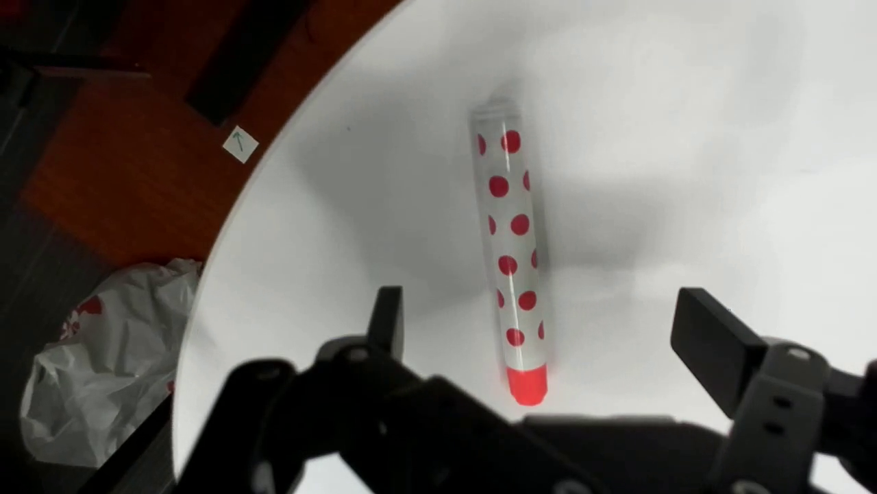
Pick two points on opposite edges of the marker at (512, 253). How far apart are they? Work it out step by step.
Real size ≈ 2.1 cm
Opposite edges: (486, 257), (537, 251)
Size in the image = sqrt((537 - 486)^2 + (257 - 251)^2) = 51 px
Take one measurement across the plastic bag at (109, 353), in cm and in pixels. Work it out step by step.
Real size ≈ 23.1 cm
Opposite edges: (69, 315), (160, 402)
Size in the image = sqrt((160 - 69)^2 + (402 - 315)^2) = 126 px
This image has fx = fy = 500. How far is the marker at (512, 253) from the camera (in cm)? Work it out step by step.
Depth = focal length * real size / size in the image = 500 * 2.1 / 51 = 20.6 cm
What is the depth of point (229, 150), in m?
0.963
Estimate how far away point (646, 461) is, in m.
0.085
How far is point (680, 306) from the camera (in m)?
0.155
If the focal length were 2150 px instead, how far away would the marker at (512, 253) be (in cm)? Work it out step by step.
Depth = focal length * real size / size in the image = 2150 * 2.1 / 51 = 88.5 cm
